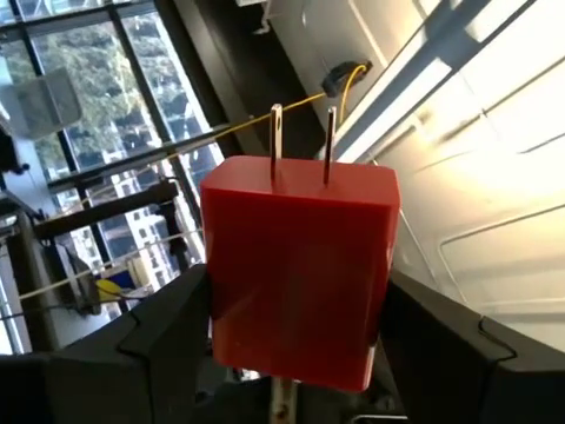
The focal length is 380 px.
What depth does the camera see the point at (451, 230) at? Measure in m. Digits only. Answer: 2.78
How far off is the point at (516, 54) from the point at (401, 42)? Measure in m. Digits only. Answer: 0.72
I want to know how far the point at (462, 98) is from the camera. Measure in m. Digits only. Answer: 2.36
